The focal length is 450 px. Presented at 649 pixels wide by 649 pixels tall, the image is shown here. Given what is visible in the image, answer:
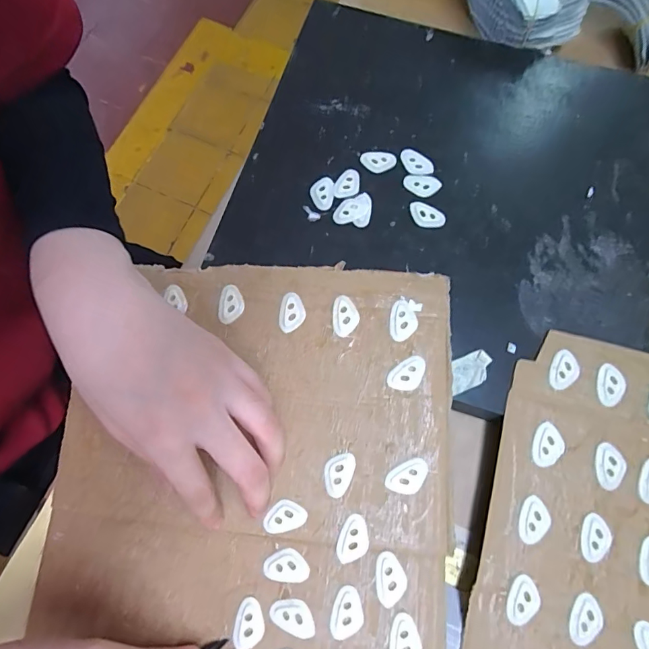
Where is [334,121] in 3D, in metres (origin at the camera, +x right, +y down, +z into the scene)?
(0.007, -0.160, 0.348)

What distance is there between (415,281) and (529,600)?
0.636 ft

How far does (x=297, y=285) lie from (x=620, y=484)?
22.8cm

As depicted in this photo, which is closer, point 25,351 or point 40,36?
point 40,36

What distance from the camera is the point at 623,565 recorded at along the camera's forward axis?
0.28 m

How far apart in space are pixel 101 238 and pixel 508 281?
262 mm

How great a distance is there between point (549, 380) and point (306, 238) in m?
0.19

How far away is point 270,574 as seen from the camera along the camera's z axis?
259mm

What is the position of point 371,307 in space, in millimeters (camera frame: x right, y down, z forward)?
(29, -12, 292)

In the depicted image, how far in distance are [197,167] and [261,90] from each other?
296mm

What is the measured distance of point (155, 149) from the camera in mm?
1145

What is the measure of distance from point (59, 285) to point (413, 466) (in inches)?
8.55

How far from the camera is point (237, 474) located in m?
0.23

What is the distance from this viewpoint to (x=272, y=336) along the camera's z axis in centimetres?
29.1

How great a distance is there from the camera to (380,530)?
26.3cm

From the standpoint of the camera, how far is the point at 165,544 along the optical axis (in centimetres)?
26.7

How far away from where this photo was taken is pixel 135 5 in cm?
127.4

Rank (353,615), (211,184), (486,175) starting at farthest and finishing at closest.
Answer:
(211,184)
(486,175)
(353,615)

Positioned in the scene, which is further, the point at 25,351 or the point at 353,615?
the point at 25,351

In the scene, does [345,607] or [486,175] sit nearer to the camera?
[345,607]

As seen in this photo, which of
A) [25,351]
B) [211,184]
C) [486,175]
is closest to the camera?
[25,351]

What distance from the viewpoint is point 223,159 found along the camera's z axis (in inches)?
45.35

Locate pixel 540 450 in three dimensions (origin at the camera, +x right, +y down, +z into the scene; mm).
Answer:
(131, 76, 287)
